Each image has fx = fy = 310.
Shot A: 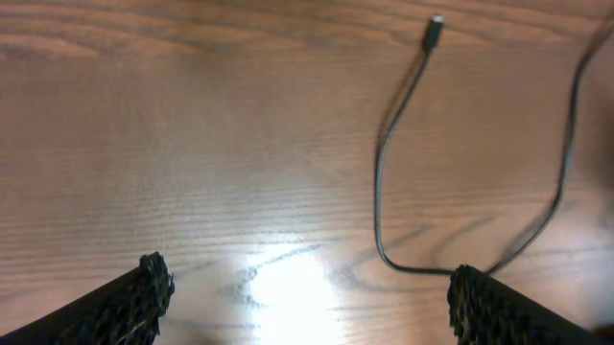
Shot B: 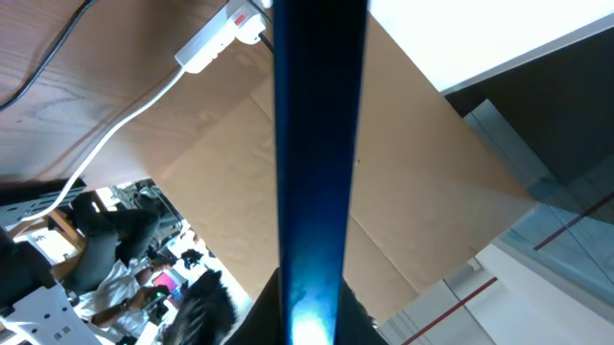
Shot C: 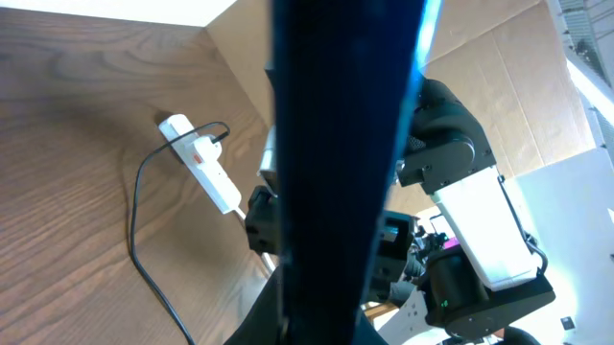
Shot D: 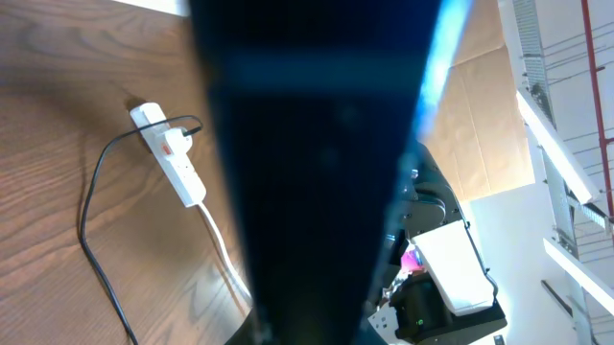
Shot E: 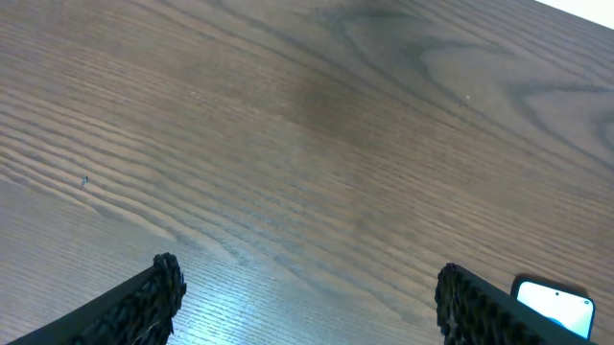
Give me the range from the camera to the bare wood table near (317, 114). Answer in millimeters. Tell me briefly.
Around 300 millimetres.

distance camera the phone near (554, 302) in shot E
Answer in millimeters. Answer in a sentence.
It's about 286 millimetres away.

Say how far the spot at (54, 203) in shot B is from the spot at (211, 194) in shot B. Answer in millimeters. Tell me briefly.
Straight line: 446 millimetres.

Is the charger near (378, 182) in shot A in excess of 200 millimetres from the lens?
Yes

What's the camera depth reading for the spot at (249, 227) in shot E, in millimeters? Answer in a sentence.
It's roughly 288 millimetres from the lens.

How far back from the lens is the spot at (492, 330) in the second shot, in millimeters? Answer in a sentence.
The depth is 2278 millimetres.

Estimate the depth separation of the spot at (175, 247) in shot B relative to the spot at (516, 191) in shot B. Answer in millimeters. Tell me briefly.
About 1603 millimetres further away.

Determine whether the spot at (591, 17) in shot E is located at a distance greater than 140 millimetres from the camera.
Yes

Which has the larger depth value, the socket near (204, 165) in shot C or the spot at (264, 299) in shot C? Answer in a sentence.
The socket near (204, 165) in shot C is further away.

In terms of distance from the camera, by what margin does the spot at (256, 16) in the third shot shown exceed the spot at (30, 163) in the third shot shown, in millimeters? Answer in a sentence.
That's about 539 millimetres.

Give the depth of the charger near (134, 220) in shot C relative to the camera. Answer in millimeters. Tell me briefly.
Approximately 426 millimetres.

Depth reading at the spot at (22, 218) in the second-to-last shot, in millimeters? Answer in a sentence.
I'd say 333 millimetres.

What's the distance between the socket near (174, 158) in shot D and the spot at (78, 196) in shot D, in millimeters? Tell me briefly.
Best guess: 185 millimetres.

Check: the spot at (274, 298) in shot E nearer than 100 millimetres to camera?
No

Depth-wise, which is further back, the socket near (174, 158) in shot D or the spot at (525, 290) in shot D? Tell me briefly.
The spot at (525, 290) in shot D, I'd say.

